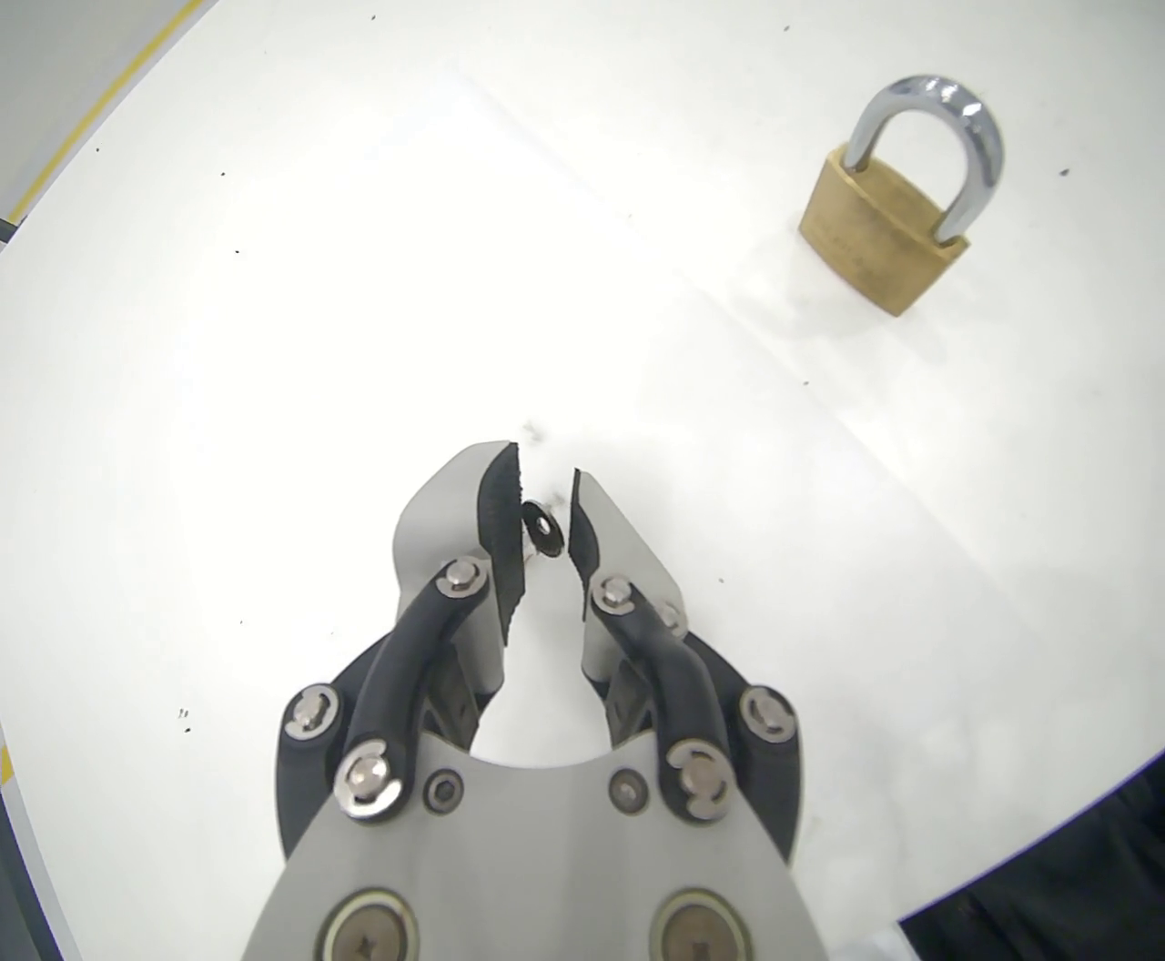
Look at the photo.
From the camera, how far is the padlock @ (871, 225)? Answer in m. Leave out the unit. 0.117
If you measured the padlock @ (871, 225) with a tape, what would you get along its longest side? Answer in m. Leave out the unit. 0.058
